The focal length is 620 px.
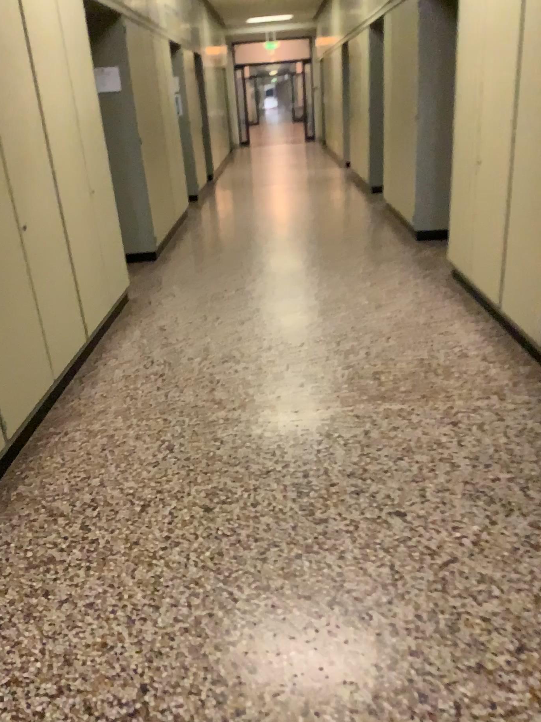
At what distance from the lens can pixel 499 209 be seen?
3673 millimetres

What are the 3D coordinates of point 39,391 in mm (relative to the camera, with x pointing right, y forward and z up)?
(-1143, 3060, -151)

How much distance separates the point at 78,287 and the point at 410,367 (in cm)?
203

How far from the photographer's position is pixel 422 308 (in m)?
4.38

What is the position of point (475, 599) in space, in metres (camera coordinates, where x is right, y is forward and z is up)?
(0.63, 1.92, -0.73)

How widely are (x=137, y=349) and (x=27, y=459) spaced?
1.36 m

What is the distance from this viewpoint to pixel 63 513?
2.46 metres

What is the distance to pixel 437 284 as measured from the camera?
4822 millimetres

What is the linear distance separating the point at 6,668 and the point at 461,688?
1273 mm

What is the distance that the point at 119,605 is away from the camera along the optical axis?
1.99 metres

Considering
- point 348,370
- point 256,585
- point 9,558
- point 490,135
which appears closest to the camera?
point 256,585

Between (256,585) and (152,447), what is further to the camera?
(152,447)

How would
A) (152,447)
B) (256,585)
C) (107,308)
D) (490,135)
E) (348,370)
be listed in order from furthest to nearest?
(107,308), (490,135), (348,370), (152,447), (256,585)

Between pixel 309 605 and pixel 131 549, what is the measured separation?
27.4 inches

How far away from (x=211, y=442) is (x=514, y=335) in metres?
1.99

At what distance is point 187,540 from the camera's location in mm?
2263

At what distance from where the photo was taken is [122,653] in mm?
1823

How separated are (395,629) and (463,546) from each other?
451 millimetres

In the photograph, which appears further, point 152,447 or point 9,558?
point 152,447

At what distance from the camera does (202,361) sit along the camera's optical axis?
150 inches

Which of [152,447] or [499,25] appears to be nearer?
[152,447]

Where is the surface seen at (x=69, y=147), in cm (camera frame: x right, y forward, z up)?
(-122, 374, 129)

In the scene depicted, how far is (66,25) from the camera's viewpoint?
144 inches
